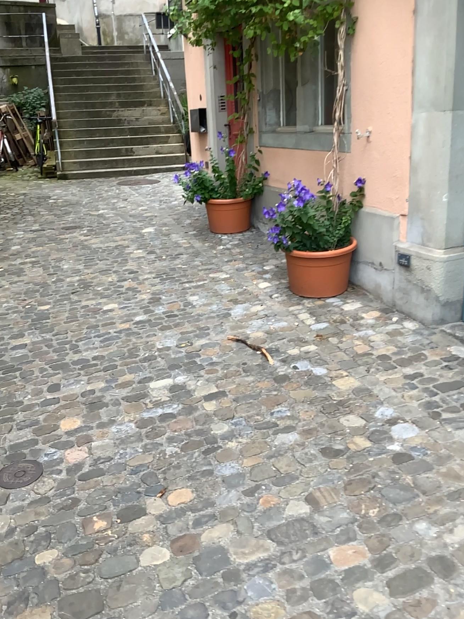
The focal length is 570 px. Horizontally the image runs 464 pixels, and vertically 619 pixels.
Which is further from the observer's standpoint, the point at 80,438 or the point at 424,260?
the point at 424,260

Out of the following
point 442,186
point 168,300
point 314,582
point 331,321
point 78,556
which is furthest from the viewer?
point 168,300

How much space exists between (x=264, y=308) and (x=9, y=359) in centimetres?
168

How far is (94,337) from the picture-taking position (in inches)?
142

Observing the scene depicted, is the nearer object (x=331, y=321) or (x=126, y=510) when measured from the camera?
(x=126, y=510)

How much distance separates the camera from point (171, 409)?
2.81 meters

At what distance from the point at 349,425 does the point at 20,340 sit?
2.19 meters

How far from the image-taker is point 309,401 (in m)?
2.81

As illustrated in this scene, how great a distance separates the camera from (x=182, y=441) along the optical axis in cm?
256

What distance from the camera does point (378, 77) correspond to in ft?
11.8

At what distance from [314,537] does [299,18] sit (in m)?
3.37

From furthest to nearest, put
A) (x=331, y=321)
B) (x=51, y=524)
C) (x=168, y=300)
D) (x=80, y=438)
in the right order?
(x=168, y=300) > (x=331, y=321) > (x=80, y=438) > (x=51, y=524)

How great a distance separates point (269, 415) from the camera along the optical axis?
2.72m

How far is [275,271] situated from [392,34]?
6.25 feet

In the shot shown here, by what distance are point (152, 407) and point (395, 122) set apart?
2.27 metres

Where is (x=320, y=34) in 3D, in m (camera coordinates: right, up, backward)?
(0.61, 1.89, -3.89)

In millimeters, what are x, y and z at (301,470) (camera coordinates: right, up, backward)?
(287, -662, -2323)

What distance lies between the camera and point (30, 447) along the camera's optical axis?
257 centimetres

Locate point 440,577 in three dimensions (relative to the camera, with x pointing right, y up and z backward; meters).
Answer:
(0.66, -0.85, -1.80)

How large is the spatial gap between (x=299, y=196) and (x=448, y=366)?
1595mm

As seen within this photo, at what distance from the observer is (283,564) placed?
1890 millimetres

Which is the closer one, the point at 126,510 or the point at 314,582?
the point at 314,582

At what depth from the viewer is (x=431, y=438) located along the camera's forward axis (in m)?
2.47
